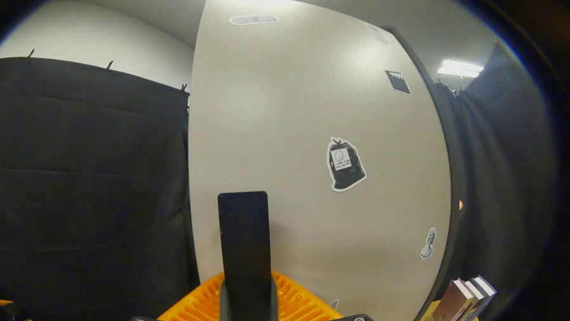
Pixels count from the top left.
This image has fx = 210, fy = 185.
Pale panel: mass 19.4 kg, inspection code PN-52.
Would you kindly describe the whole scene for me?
A large pale panel with several cut-out style pictures on it fills the middle of a wide, curved view. Dark curtains hang on both sides, and a ceiling light glows at the upper right. A black upright piece and something orange are close to the camera at the bottom, with a few books at the lower right.
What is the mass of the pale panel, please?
19.4 kg
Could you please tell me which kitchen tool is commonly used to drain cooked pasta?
A colander
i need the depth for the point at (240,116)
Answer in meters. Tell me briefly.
Maybe 0.19 m.
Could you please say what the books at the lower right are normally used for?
They are normally used for reading.
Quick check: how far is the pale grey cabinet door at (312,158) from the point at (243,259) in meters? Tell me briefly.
I get 0.11 m.
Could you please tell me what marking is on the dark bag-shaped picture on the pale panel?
A pale square with a round symbol
